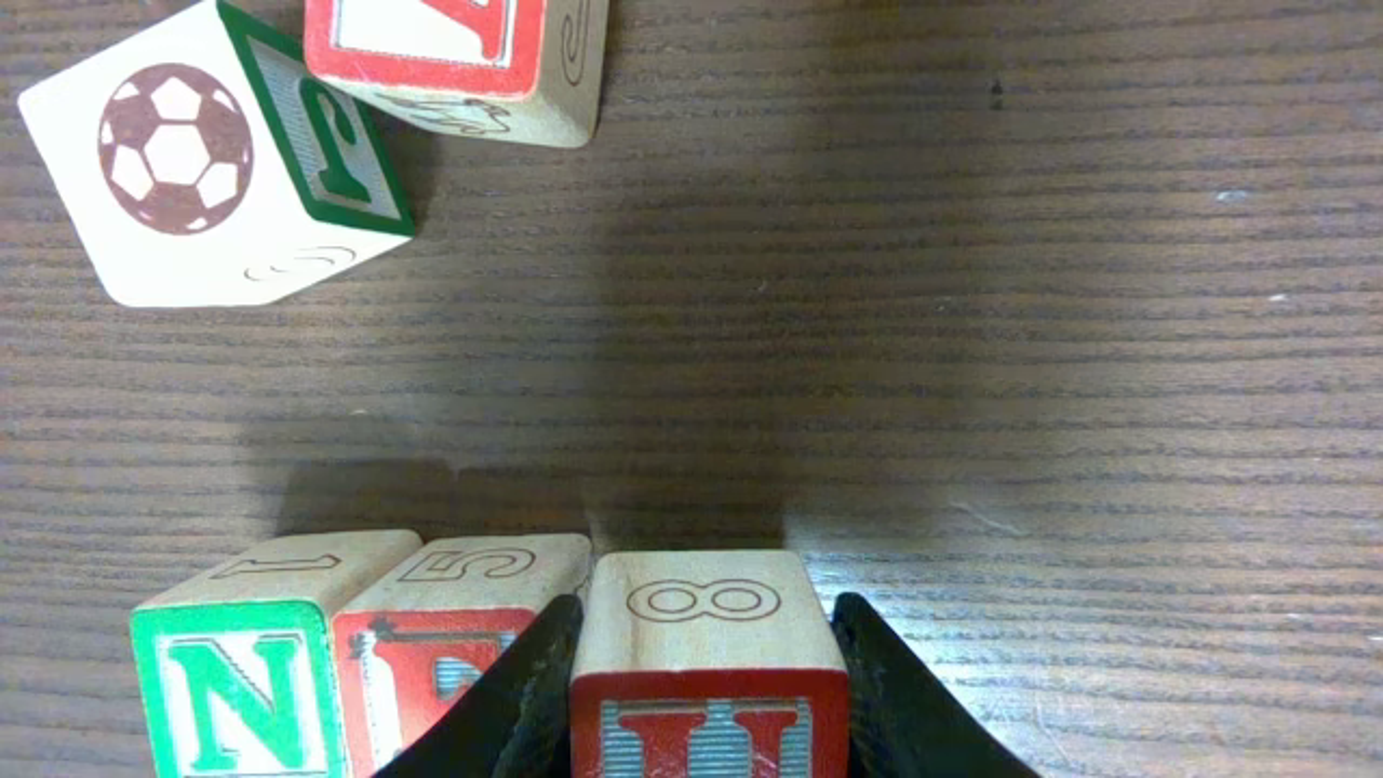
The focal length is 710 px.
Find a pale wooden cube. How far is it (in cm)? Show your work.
Location: (705, 627)
Edges: (573, 663), (843, 663)
Size in pixels = 843 - 573 = 270 px
Actual size: about 2.9 cm
Depth = focal length * actual size / size in pixels = 710 * 2.9 / 270 = 7.6 cm
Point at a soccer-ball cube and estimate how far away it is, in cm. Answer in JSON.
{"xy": [208, 150], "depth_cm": 8.8}
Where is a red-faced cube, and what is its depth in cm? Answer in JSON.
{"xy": [457, 647], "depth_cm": 9.4}
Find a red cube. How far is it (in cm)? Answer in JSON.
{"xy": [454, 52], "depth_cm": 8.4}
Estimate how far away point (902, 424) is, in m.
0.115
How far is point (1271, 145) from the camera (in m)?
0.105
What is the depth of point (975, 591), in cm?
11.7
